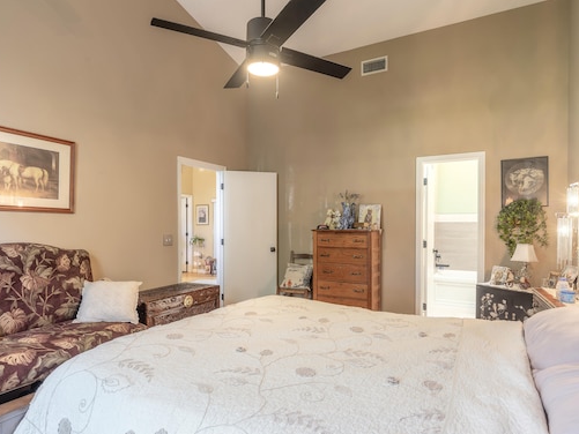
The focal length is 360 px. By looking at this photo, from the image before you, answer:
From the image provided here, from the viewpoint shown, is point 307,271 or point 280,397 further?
point 307,271

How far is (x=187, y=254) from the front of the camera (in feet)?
29.7

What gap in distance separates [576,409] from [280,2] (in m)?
4.20

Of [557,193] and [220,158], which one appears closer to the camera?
[557,193]

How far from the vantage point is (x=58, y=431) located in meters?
1.25

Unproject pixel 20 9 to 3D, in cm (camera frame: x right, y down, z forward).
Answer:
(-209, -161, 289)

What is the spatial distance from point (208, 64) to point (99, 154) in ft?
6.54

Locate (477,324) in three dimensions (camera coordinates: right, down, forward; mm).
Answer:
(1010, 580, 1889)

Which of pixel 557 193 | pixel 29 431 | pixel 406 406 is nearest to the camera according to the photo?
pixel 406 406

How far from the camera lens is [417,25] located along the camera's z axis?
13.8 ft

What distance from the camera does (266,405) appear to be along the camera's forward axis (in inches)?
40.7

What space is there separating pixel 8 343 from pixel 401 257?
3.80m

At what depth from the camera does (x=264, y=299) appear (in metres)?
2.51

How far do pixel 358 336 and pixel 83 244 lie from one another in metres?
2.75

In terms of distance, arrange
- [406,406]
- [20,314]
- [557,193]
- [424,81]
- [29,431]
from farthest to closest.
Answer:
[424,81]
[557,193]
[20,314]
[29,431]
[406,406]

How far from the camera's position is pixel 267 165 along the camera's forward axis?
5348 mm

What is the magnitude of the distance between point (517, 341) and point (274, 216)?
3832mm

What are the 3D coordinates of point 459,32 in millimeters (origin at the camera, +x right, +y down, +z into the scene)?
(1935, -2094, 4110)

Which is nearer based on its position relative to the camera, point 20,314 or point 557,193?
point 20,314

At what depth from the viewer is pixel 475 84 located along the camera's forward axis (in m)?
4.02

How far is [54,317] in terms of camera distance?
2.78 m

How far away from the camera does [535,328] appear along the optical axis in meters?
1.55

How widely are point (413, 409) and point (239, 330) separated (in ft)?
3.29
